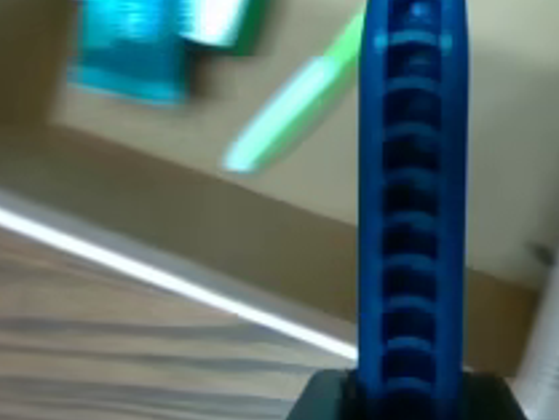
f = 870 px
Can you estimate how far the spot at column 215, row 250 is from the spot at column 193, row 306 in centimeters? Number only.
8.5

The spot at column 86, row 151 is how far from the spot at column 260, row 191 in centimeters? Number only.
6.0

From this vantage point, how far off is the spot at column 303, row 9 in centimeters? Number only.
28.2

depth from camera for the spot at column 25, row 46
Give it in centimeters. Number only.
28.7

